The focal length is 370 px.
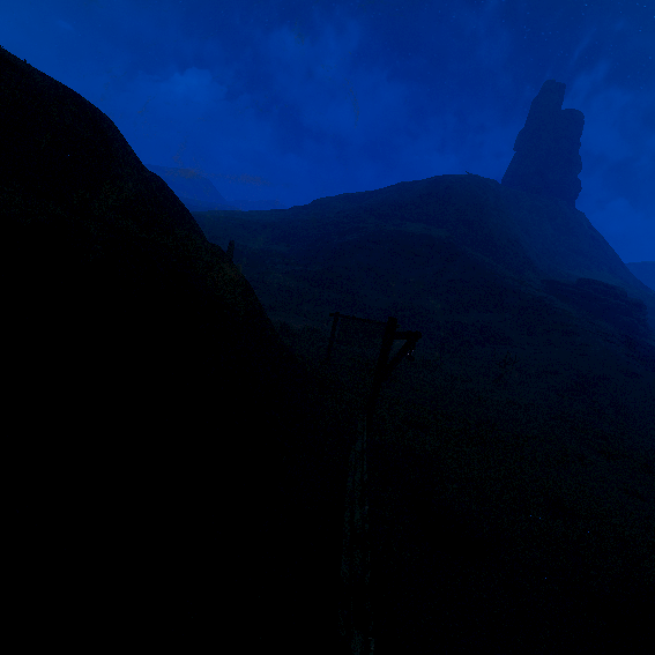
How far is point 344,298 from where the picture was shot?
32447mm

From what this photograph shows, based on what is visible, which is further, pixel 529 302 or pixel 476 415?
pixel 529 302

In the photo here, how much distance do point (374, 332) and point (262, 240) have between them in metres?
36.2

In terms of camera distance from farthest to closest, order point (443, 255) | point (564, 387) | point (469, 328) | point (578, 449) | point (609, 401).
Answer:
point (443, 255), point (469, 328), point (564, 387), point (609, 401), point (578, 449)

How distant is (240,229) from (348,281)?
22074mm

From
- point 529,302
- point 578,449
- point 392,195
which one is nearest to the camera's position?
point 578,449

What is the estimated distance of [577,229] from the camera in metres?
77.1

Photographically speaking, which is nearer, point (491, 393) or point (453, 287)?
point (491, 393)

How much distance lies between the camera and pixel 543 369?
79.4 feet

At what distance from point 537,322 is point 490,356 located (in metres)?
8.03

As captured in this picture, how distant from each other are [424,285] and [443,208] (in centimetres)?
1853

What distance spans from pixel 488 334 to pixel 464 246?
18123 mm

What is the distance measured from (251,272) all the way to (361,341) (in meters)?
23.5

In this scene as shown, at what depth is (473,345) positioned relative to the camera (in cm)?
2790

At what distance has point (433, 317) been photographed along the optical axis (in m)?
31.1

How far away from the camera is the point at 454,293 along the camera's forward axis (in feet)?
116

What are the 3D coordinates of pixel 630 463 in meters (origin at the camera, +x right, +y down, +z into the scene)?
(9.90, 4.44, 11.93)

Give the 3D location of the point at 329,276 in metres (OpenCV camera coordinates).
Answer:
(0.25, -4.99, 35.90)

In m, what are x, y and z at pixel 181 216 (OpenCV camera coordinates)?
(-5.77, -4.42, 14.73)

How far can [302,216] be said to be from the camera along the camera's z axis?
2175 inches

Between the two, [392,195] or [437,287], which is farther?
[392,195]

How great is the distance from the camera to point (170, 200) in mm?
14595

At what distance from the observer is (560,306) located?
110 feet
